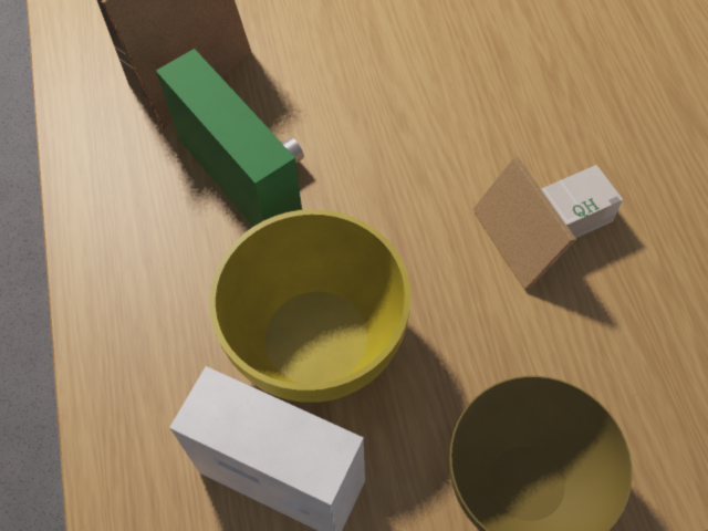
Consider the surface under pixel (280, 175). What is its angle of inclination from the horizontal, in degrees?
89°
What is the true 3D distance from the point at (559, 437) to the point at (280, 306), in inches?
10.6 inches
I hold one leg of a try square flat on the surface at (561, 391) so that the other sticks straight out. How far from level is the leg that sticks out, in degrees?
6°
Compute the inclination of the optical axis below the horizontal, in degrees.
61°
